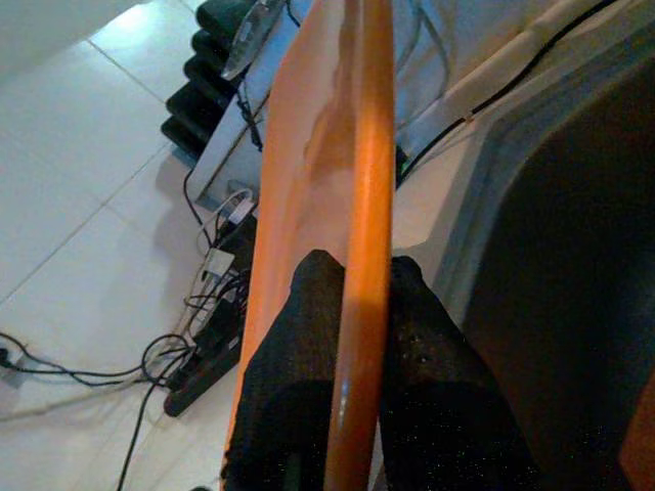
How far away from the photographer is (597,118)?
307mm

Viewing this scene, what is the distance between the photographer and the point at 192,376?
0.626m

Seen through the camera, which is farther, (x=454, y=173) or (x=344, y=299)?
(x=454, y=173)

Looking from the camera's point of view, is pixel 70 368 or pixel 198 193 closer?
pixel 70 368

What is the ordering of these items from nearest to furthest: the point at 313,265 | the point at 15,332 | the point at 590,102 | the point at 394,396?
1. the point at 394,396
2. the point at 313,265
3. the point at 590,102
4. the point at 15,332

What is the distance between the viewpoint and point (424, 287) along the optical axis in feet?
0.251

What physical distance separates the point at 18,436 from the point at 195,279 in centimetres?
37.6

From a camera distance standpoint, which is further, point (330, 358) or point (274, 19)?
point (274, 19)

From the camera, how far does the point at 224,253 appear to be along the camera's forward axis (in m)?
0.738

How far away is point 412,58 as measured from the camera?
1.502ft

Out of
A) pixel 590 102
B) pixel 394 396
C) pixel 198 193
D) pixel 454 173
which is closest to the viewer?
pixel 394 396

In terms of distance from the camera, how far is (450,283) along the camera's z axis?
0.289 m

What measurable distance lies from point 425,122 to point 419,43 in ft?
0.312

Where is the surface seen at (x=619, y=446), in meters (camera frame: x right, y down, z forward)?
(0.188, 0.132, 0.262)

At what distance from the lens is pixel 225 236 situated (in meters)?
0.750

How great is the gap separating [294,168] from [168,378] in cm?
59.7

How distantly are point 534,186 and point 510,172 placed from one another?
0.072 ft

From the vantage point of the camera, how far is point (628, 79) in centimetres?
28.9

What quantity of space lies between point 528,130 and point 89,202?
2.554 ft

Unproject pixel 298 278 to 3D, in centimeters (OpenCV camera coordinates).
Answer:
(-0.6, 0.7, 8.2)

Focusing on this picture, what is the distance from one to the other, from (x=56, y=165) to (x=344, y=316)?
0.903 meters

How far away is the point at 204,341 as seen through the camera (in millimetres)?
581

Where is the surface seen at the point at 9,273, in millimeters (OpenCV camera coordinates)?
(-551, 54, 696)
